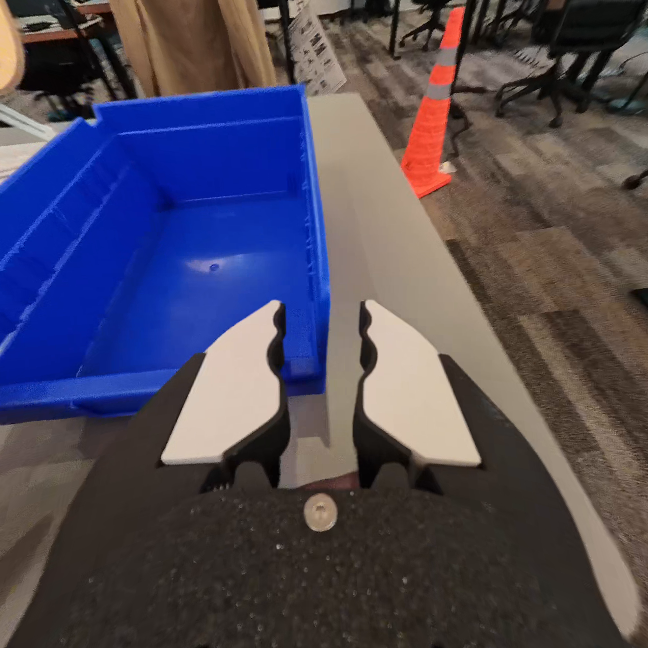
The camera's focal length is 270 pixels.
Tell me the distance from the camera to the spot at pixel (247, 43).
Around 118.8 cm.
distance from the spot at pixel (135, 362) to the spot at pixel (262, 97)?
Estimated: 28.0 cm.
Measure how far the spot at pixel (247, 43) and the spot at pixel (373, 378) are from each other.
I'd say 169.9 cm.
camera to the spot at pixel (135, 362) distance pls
Around 21.7 cm.
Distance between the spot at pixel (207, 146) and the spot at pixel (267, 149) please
It's about 6.7 cm.
